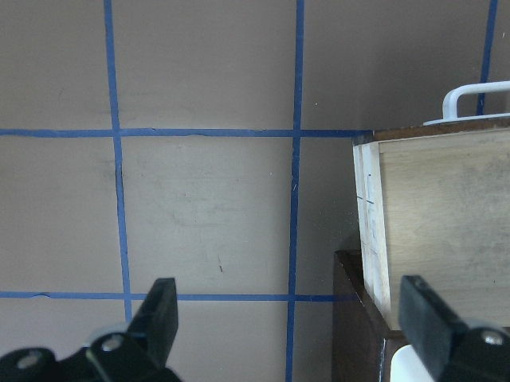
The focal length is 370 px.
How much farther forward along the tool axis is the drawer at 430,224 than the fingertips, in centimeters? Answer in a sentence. The fingertips would draw even with the drawer at 430,224 after a forward move of 23.4 cm.
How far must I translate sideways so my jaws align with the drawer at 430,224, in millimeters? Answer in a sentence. Compared with the fingertips, the drawer at 430,224 sits off to the side by 162 mm to the right.
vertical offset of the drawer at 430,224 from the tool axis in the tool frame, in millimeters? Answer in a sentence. The gripper's vertical error to the drawer at 430,224, expressed in its own frame, is 45 mm down.
